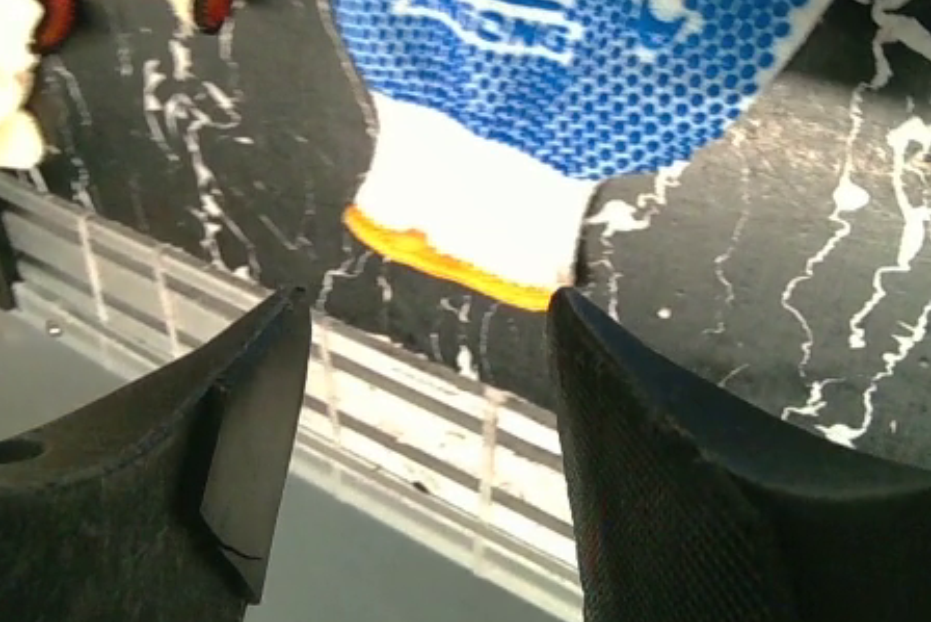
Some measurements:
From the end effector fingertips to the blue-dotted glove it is three inches.
